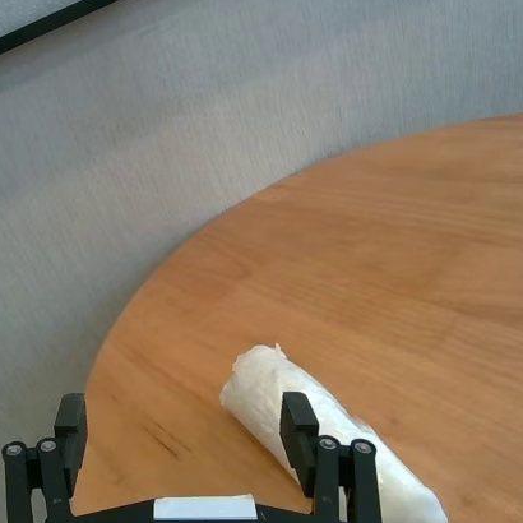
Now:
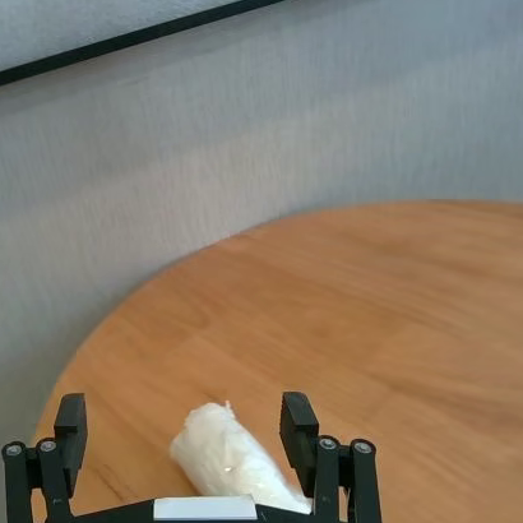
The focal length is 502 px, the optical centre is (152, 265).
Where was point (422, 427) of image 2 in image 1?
[500, 348]
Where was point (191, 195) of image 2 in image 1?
[220, 148]
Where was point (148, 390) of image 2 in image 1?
[194, 346]
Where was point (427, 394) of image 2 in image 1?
[502, 314]
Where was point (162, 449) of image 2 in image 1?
[212, 400]
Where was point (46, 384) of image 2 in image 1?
[94, 360]
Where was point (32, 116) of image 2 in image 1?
[45, 82]
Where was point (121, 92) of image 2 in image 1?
[133, 45]
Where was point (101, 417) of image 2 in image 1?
[147, 377]
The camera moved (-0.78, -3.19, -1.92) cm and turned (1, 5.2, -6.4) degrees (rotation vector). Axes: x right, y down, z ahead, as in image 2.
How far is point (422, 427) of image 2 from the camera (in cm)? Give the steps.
In image 1: (500, 348)
Lens distortion: small
Without the rotation = (500, 348) rotated by (-1, -5.2, 6.4) degrees = (427, 386)
Parallax in y = 386 - 427 = -41 px
Pixels from centre = 386 - 265 = 121 px
Depth = (focal length * move down - pixels from centre * move ahead) / parallax = (502 * (-3.19) - 121 * (-1.92)) / (-41) = (-1601.38 - (-232.32)) / (-41) = -1369.06 / (-41) = 33.4 cm
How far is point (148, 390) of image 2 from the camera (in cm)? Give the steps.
In image 1: (194, 346)
Lens distortion: small
Without the rotation = (194, 346) rotated by (-1, -5.2, 6.4) degrees = (139, 356)
Parallax in y = 356 - 390 = -34 px
Pixels from centre = 356 - 265 = 91 px
Depth = (focal length * move down - pixels from centre * move ahead) / parallax = (502 * (-3.19) - 91 * (-1.92)) / (-34) = (-1601.38 - (-174.72)) / (-34) = -1426.66 / (-34) = 42.0 cm
